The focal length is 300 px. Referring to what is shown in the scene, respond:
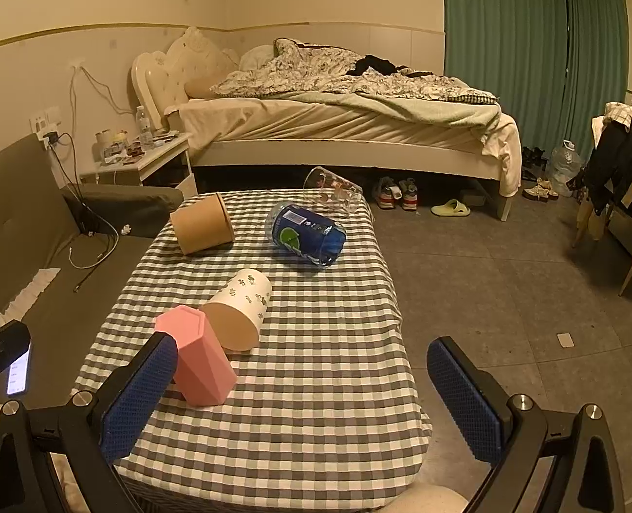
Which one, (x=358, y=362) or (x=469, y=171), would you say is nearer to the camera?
(x=358, y=362)

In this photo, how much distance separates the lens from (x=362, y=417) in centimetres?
25.9

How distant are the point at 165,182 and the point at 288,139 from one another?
655mm

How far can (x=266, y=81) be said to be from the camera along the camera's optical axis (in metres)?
1.43

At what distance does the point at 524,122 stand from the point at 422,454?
11.469 ft

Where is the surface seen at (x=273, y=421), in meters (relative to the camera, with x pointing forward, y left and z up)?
(0.256, 0.040, -0.159)

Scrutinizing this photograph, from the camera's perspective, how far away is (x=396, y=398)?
27.4 cm

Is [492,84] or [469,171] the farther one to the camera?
[492,84]

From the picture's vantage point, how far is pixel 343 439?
9.52 inches

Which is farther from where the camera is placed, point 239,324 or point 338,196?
point 338,196

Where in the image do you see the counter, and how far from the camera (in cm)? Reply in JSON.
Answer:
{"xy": [328, 410], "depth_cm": 26.8}

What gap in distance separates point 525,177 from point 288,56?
2158mm

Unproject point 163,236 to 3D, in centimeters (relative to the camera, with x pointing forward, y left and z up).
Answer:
(50.5, 28.2, 3.6)

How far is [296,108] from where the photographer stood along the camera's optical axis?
4.404 ft

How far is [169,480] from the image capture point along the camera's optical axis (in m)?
0.20

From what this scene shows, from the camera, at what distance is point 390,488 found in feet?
0.65

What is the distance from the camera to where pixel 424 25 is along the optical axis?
204.8 cm

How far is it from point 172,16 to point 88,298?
1.97 m
